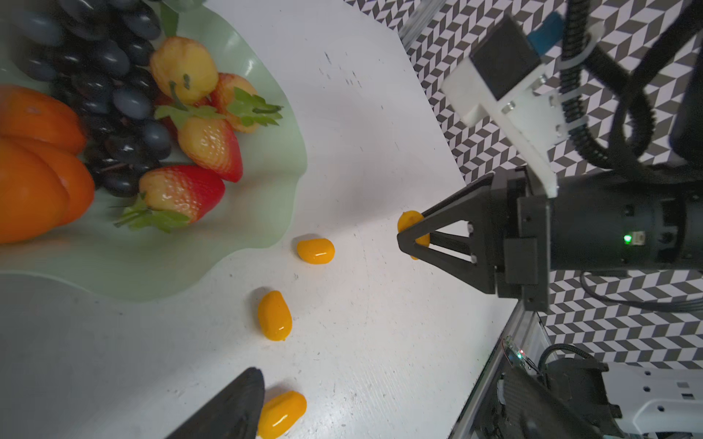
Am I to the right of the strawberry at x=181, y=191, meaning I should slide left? Yes
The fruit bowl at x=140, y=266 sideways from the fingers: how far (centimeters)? 13 to the left
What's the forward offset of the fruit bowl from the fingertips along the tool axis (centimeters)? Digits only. 5
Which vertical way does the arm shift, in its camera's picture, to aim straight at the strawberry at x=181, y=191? up
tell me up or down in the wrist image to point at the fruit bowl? up
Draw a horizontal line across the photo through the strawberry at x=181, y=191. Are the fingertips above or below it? Below
